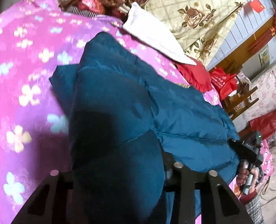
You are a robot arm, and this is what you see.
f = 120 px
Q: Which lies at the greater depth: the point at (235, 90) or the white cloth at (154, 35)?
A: point at (235, 90)
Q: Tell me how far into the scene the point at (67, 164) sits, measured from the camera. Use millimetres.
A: 129
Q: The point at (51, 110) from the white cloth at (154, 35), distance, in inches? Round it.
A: 20
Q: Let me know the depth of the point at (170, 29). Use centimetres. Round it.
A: 70
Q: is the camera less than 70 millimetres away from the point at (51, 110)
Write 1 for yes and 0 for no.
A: 0
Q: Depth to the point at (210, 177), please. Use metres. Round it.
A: 0.06
